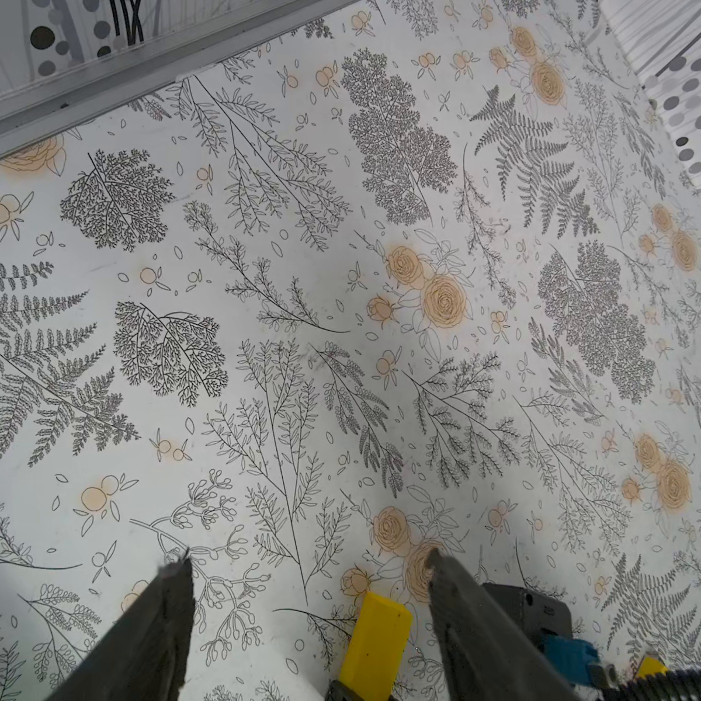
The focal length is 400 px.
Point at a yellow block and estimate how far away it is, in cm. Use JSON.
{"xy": [381, 631], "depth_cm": 24.1}
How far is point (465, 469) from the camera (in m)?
0.293
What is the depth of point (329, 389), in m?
0.268
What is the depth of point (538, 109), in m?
0.365
